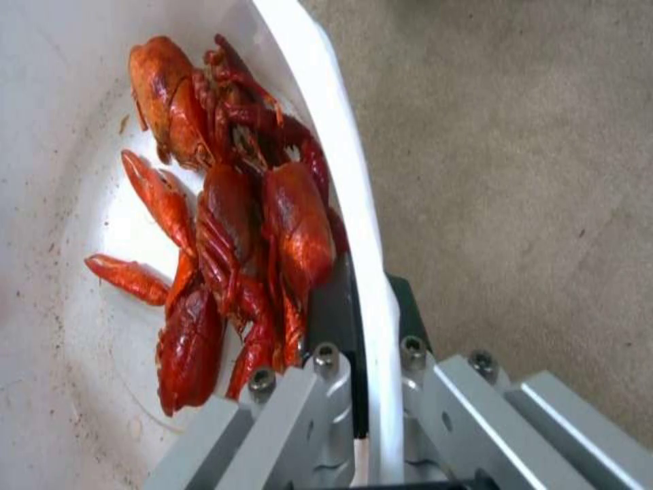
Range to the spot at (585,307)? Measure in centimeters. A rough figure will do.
63 centimetres

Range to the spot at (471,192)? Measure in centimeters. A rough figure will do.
69 centimetres

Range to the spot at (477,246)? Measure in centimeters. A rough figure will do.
69 centimetres

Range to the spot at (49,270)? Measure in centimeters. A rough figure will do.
19 centimetres

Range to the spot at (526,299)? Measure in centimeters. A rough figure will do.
67 centimetres

